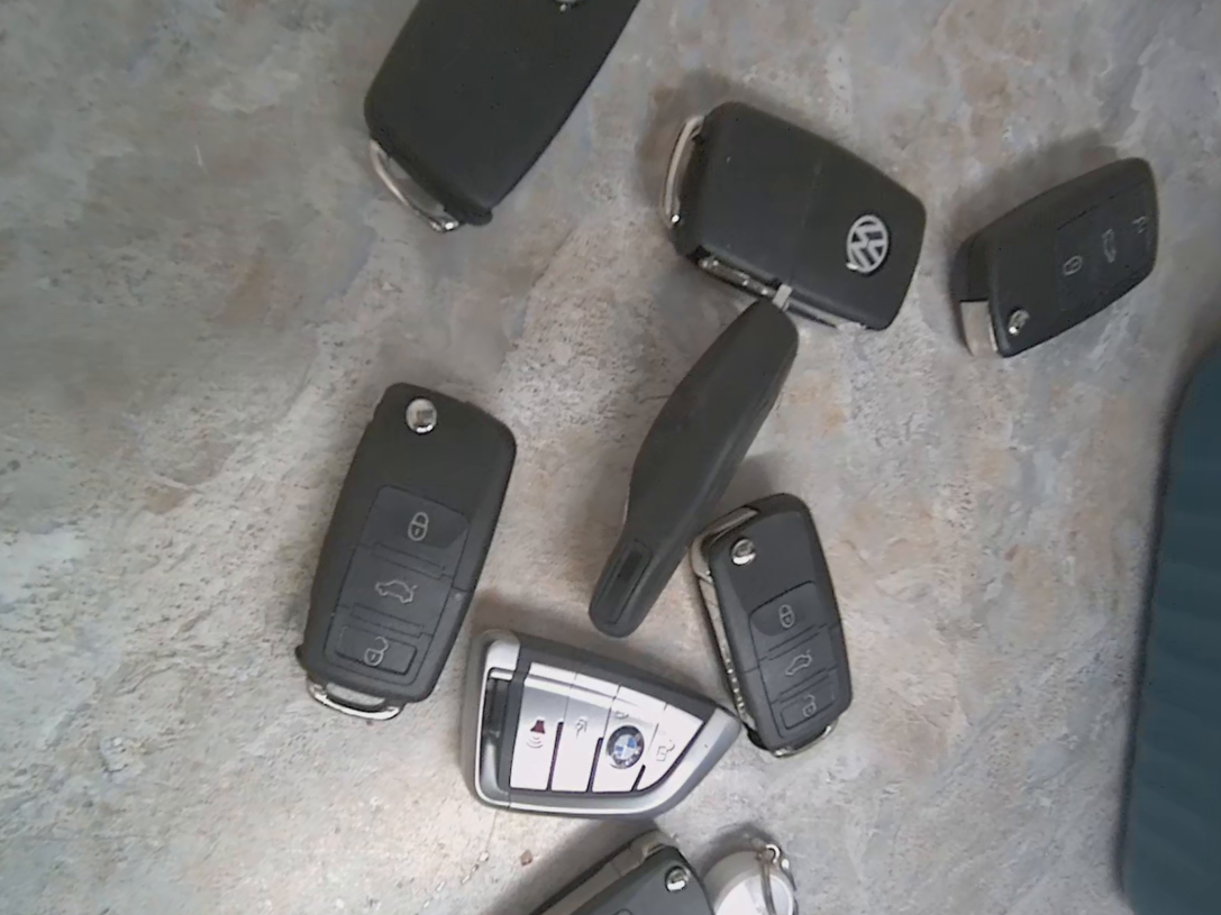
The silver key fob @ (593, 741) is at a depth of 18.5 cm.
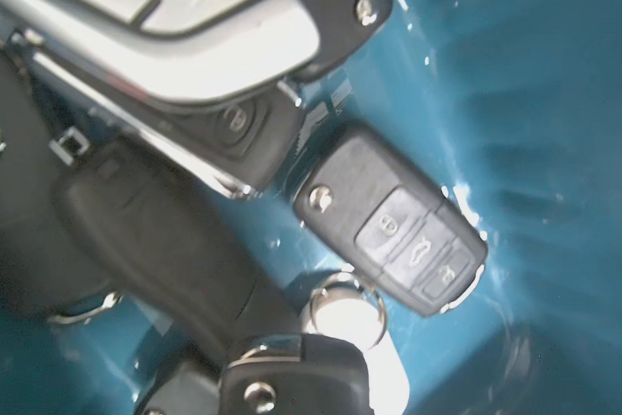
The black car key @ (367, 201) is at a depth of 11.2 cm.
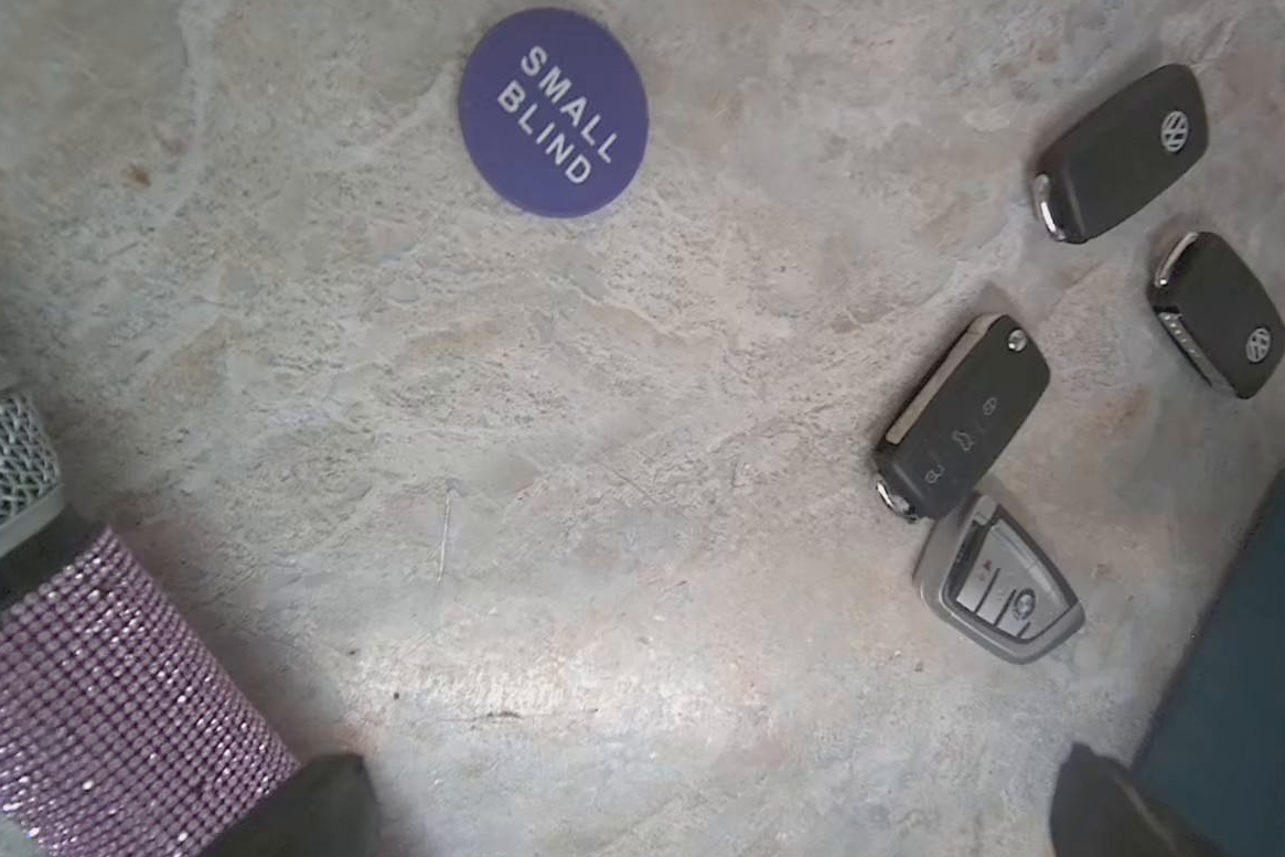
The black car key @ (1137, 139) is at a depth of 23.7 cm.
